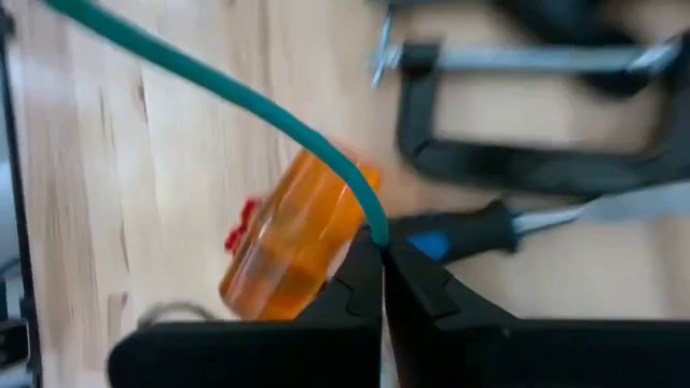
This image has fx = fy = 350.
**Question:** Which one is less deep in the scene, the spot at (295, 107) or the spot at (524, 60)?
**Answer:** spot at (524, 60)

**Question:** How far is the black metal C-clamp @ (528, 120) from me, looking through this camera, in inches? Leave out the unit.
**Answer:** 7.8

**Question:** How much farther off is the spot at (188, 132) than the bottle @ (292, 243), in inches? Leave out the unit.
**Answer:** 4.5

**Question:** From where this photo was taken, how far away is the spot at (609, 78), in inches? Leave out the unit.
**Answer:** 7.0

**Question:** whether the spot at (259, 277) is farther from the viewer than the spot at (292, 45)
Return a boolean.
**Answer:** False

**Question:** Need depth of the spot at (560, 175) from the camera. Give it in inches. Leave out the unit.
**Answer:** 7.2

